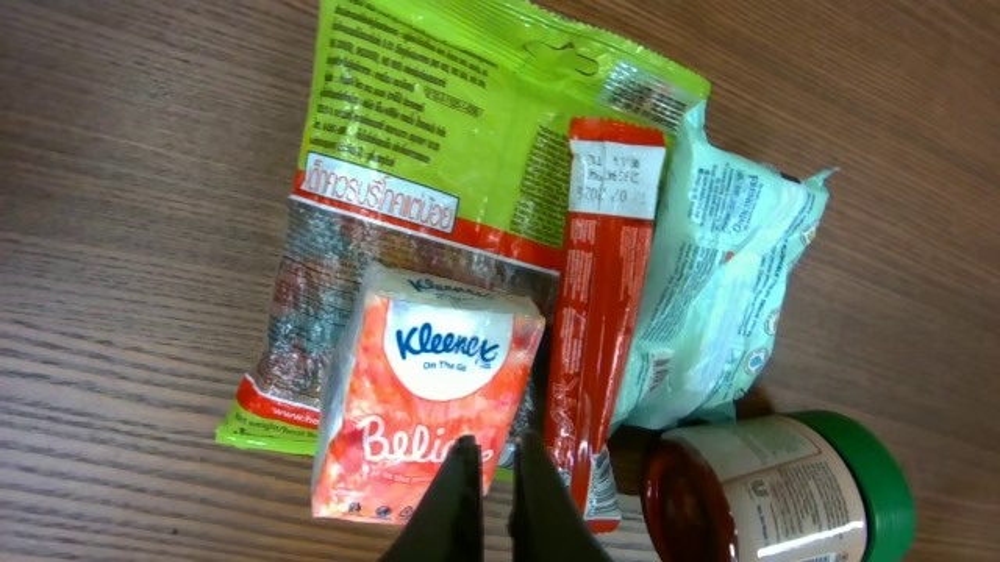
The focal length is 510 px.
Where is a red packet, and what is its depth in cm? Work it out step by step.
Pixel: (619, 149)
Edge pixels: (555, 321), (633, 328)
Apparent span = √((633 − 555)² + (328 − 321)²) = 78 px
Real span ≈ 2.8 cm
Depth = focal length × real span ÷ apparent span = 510 × 2.8 ÷ 78 = 18.3 cm
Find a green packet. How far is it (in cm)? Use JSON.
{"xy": [738, 217], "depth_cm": 17.7}
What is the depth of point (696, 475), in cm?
19.2
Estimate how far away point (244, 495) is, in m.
0.191
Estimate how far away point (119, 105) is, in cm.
15.4
